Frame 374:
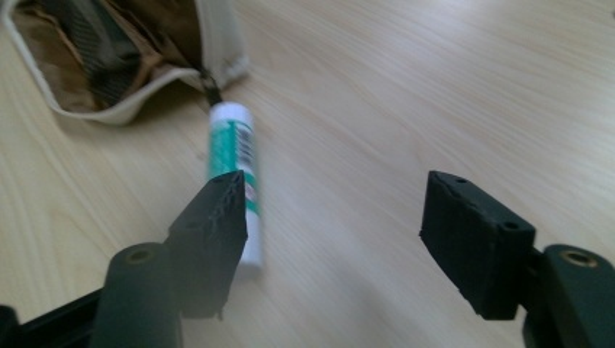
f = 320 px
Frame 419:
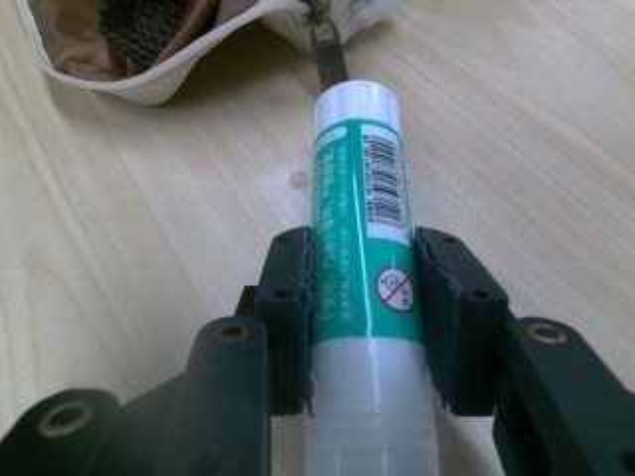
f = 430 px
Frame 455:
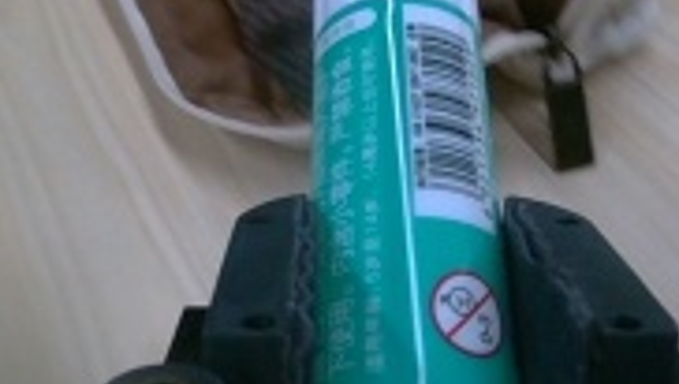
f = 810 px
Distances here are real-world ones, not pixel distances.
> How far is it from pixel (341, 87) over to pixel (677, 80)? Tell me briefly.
Around 0.14 m.
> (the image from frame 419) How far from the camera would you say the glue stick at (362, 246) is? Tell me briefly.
0.09 m, roughly.
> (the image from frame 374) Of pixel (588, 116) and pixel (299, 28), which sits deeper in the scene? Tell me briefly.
It's pixel (299, 28).
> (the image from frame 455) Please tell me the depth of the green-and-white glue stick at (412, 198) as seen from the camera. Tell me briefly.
Looks like 0.09 m.
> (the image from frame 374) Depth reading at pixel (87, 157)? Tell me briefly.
It's 0.20 m away.
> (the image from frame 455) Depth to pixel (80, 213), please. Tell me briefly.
Its depth is about 0.21 m.
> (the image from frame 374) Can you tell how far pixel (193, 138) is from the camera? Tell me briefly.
Depth: 0.20 m.
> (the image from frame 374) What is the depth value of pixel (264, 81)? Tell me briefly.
It's 0.24 m away.
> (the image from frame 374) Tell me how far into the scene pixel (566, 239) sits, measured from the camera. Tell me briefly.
I'd say 0.17 m.
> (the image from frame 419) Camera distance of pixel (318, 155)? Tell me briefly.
About 0.11 m.
